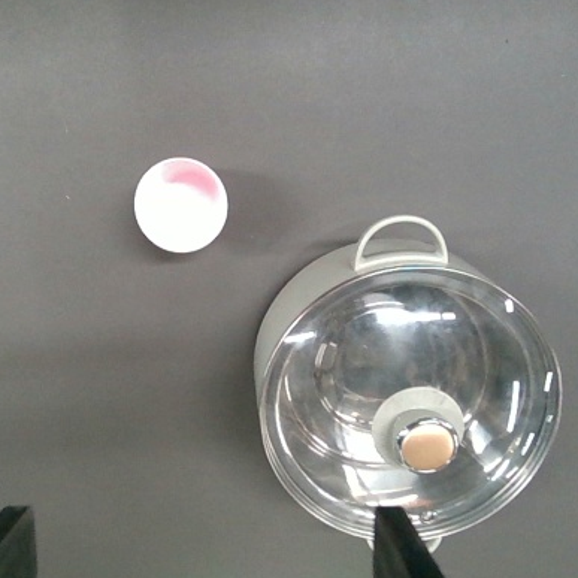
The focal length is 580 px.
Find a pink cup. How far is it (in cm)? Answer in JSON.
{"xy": [181, 203], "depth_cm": 52.2}
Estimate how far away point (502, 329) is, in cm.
47.0
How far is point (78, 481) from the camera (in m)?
0.642
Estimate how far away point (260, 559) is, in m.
0.663
